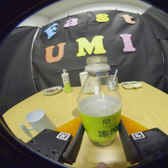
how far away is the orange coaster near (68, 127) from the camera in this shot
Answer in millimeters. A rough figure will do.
98

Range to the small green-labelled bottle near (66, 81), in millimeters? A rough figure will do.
609

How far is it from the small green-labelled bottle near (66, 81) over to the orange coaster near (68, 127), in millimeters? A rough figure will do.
533

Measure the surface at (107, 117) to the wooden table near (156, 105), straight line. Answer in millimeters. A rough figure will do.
328

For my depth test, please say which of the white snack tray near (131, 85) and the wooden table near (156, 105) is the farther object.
white snack tray

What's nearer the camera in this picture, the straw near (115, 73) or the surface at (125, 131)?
surface at (125, 131)

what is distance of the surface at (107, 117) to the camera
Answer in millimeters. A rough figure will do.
80

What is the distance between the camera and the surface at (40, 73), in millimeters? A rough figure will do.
953

